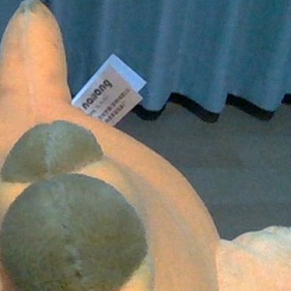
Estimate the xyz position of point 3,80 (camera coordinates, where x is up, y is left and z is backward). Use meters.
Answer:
(0.025, 0.054, -0.207)

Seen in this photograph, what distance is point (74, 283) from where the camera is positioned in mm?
69

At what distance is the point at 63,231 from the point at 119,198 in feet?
0.039

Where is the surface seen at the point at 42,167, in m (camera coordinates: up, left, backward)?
(-0.003, 0.014, -0.075)

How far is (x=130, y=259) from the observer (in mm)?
72

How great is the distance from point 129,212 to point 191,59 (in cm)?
124.9

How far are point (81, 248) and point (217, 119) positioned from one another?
4.034 ft

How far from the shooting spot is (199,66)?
128.7 centimetres

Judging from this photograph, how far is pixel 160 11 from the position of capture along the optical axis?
1.225 m

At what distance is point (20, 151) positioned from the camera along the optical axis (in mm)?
80

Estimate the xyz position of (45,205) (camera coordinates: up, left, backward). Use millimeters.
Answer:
(-7, 13, -69)

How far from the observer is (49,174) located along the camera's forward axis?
74 millimetres

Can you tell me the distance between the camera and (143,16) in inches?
48.22

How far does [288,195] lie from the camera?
1086 mm

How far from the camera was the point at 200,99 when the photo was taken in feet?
4.308
